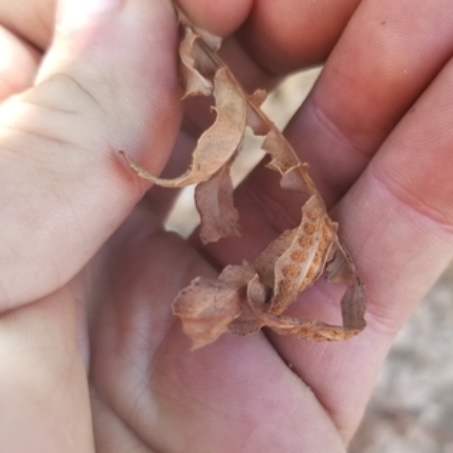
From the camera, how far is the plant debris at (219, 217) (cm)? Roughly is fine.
20 cm

